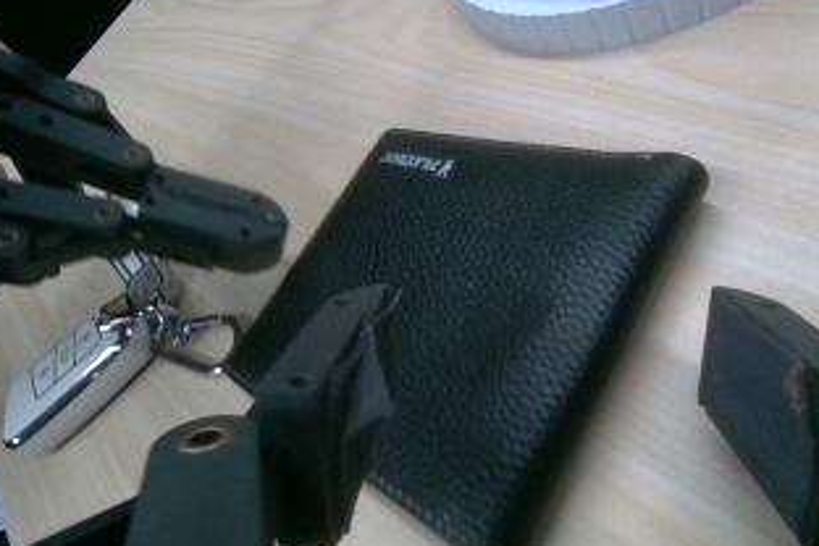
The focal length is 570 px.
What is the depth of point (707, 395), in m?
0.110
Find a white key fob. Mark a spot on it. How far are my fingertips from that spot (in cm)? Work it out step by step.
Where the fingertips would meet: pixel (540, 319), depth ≈ 11.2 cm
White key fob: pixel (72, 381), depth ≈ 20.8 cm
Ahead = object depth - fingertip depth = 20.8 - 11.2 = 9.6 cm
Right of the fingertips ≈ -16.4 cm
Down from the fingertips ≈ 2.9 cm
Total distance = √(ahead² + right² + down²) = √(9.6² + (-16.4)² + 2.9²) = 19.2 cm
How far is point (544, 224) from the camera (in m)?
0.143
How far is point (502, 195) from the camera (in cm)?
15.4
